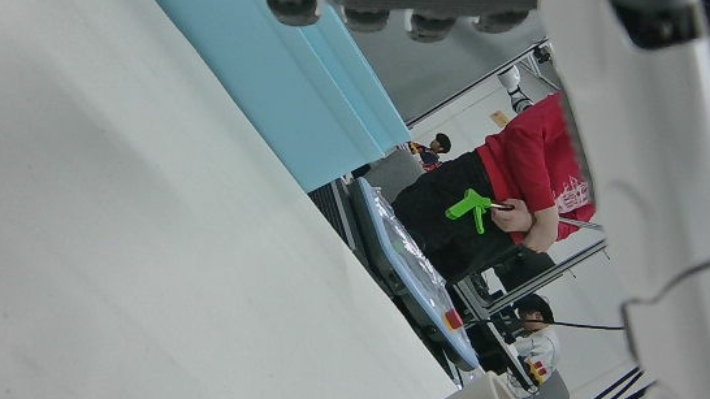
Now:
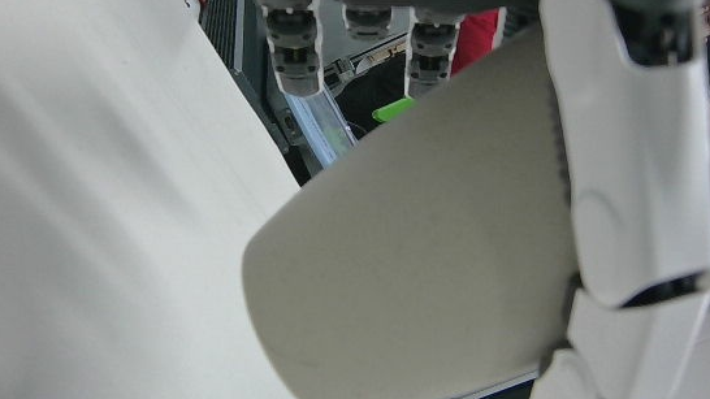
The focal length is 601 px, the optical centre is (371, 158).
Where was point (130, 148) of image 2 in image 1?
[369, 388]
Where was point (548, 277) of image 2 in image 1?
out of view
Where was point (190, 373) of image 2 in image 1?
out of view
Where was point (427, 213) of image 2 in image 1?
out of view
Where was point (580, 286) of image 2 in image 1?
on the gripper
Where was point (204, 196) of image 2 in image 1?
[398, 397]
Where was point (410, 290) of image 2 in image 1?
out of view
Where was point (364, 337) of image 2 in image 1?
out of view
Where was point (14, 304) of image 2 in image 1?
out of view
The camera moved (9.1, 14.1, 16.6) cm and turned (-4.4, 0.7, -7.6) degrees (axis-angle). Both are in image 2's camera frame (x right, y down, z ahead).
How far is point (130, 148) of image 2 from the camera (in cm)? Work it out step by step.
Same point in image 1: (369, 388)
Lens distortion: small
With the camera's turn undone = (369, 388) rotated by (4.4, -0.7, 7.6) degrees = (335, 334)
Shift in x = 335 - 130 = 205 px
Pixels from centre = 335 - 371 = -36 px
Depth = (focal length · move right - pixels from centre · move ahead) / shift = (601 · 9.1 - (-36) · 16.6) / 205 = (5469.1 - (-597.6)) / 205 = 6066.7 / 205 = 29.6 cm
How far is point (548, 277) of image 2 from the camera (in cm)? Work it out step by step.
Same point in image 1: out of view, so can't triangulate
Estimated depth ≈ 10.3 cm
